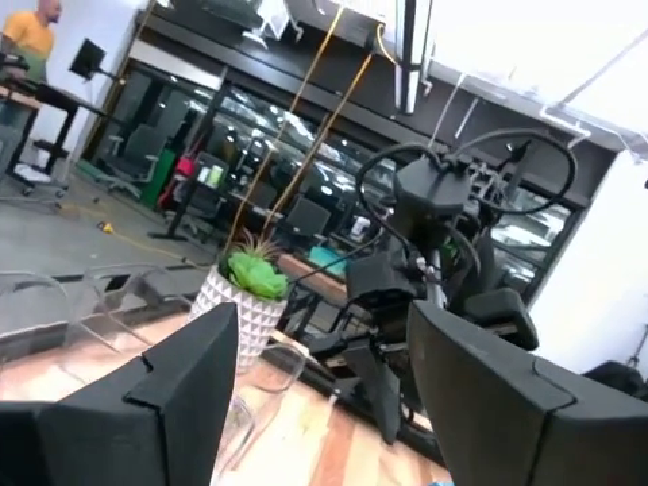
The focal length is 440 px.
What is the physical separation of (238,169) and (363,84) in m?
1.719

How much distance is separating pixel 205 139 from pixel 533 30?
11.359 feet

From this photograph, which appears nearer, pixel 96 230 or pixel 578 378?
pixel 578 378

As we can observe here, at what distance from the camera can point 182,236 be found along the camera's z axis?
5.141m

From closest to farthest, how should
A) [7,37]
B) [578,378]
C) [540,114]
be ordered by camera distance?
[578,378], [7,37], [540,114]

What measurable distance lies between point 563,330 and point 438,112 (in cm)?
251.8

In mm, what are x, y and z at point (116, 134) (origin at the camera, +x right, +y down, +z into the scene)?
(-2592, -1358, 5250)

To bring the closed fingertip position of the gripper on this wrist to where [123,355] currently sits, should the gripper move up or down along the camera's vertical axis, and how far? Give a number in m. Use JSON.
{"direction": "down", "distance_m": 0.124}

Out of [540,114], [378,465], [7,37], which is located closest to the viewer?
[378,465]

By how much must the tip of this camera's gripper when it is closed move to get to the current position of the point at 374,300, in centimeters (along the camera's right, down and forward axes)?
(4.1, 2.8, 26.1)

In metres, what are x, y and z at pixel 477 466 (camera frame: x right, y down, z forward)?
(0.027, 0.039, 0.078)

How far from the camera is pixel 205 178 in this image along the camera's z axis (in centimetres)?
495.9

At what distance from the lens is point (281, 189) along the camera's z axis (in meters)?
5.069

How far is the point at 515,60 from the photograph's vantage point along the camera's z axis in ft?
13.753

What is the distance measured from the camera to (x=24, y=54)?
354.5 centimetres

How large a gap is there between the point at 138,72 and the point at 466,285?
18.877 ft

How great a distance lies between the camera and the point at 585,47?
3.732 m

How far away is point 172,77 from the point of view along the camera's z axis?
5.138 meters

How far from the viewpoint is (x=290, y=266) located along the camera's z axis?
218.5 cm

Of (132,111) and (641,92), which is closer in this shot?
(641,92)

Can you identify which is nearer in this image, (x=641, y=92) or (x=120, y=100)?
(x=641, y=92)

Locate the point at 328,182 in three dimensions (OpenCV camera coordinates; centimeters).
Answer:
(4.0, -68.5, 503.4)

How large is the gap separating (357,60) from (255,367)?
189.61 inches

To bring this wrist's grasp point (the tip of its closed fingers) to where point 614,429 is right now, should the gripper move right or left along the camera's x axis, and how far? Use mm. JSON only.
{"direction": "right", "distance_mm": 31}

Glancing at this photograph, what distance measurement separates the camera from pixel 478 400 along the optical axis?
77 mm

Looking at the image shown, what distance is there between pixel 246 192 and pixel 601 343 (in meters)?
3.811

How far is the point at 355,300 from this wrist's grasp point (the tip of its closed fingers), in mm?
260
